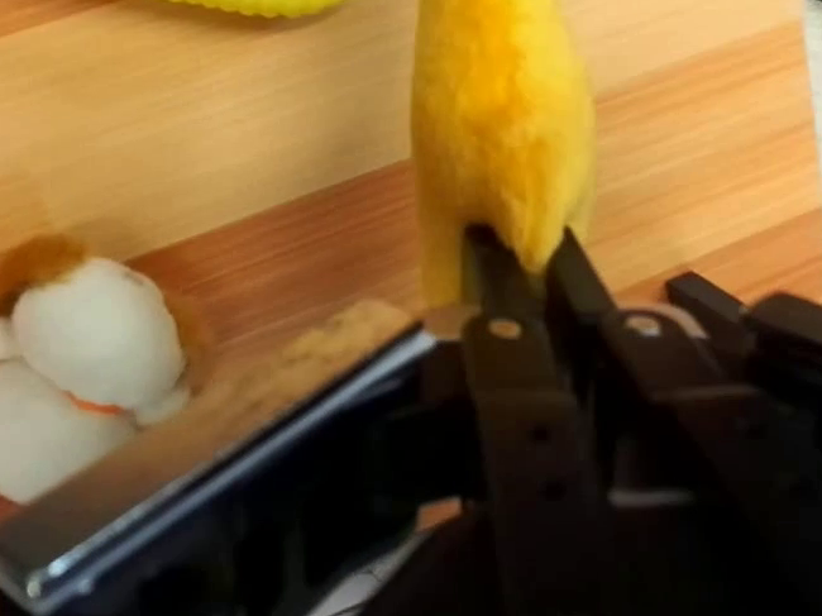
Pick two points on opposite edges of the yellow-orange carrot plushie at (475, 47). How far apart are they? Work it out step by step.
Physical span ≈ 2.8 cm
Endpoints: (417, 50), (571, 44)
Span in pixels = sqrt((571 - 417)^2 + (50 - 44)^2) = 154 px
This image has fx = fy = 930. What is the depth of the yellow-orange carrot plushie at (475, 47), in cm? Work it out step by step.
Depth = focal length * physical span / span in pixels = 930 * 2.8 / 154 = 16.9 cm
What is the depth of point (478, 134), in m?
0.162
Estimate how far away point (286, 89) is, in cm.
22.7
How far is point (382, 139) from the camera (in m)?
0.237
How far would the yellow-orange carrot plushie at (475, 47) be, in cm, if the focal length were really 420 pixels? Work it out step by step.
Depth = focal length * physical span / span in pixels = 420 * 2.8 / 154 = 7.6 cm
